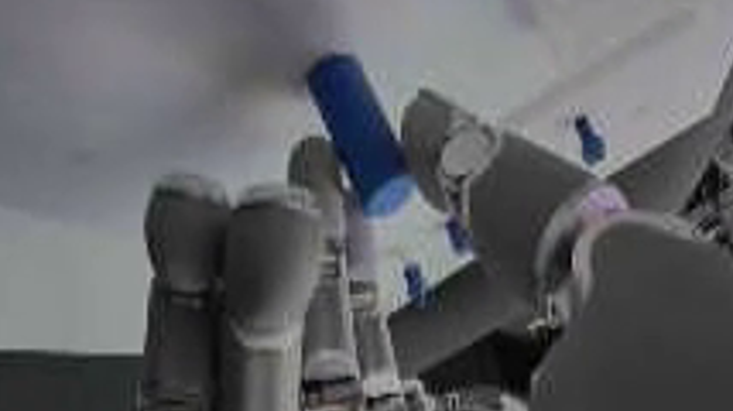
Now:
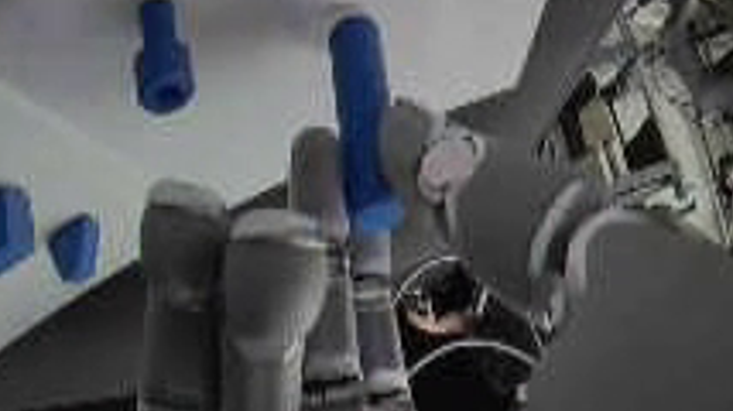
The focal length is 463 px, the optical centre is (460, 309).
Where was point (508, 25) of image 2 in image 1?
[713, 84]
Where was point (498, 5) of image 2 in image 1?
[709, 77]
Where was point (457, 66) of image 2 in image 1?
[685, 112]
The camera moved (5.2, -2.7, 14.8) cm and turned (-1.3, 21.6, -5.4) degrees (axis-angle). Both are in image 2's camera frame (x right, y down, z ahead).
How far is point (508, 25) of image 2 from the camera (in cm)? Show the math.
Same point in image 1: (713, 84)
Lens distortion: too large to triangulate
Estimated depth ~ 17.6 cm
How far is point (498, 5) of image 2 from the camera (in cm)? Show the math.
Same point in image 1: (709, 77)
Lens distortion: too large to triangulate
Estimated depth ~ 15.7 cm
